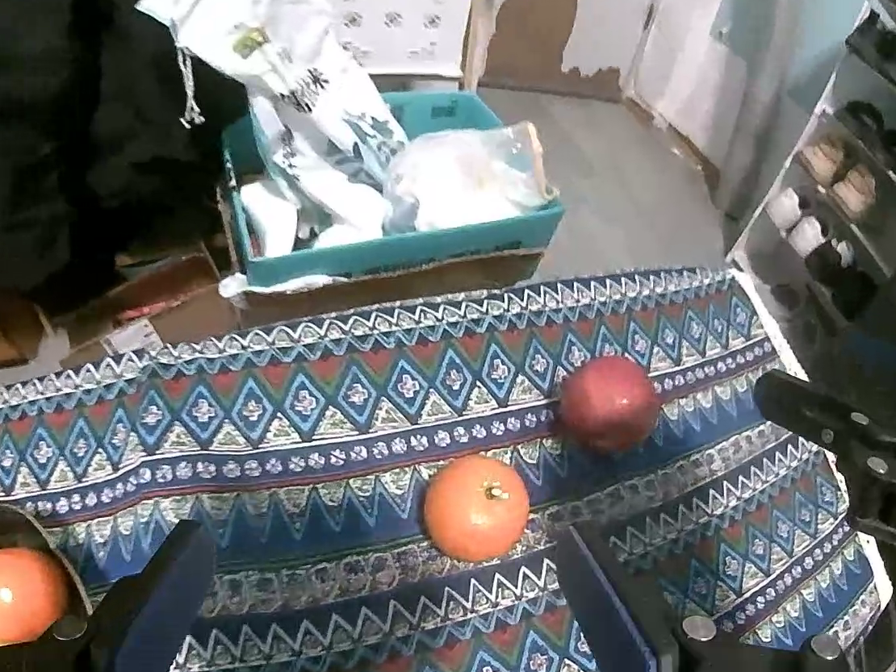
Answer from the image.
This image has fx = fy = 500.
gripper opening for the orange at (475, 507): 63 millimeters
